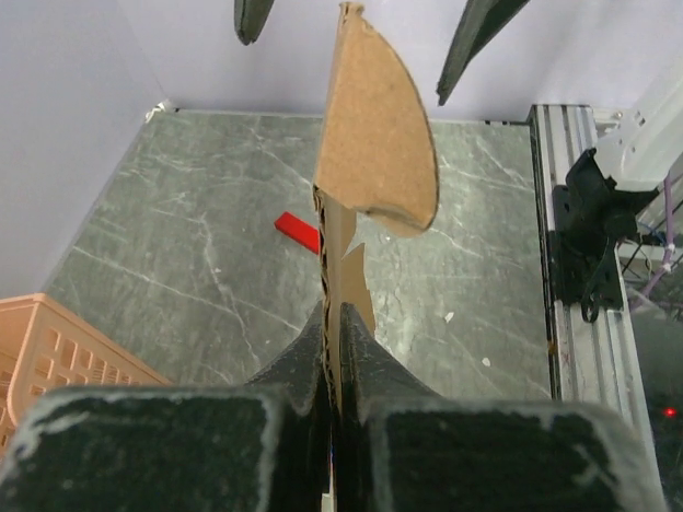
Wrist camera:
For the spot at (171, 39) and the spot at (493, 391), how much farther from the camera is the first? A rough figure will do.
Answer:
263 mm.
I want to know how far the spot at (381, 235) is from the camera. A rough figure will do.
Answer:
630 mm.
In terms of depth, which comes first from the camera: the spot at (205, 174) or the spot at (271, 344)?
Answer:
The spot at (271, 344).
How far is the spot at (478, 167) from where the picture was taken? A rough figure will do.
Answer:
683 mm.
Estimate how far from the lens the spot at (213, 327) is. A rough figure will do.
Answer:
574 mm.
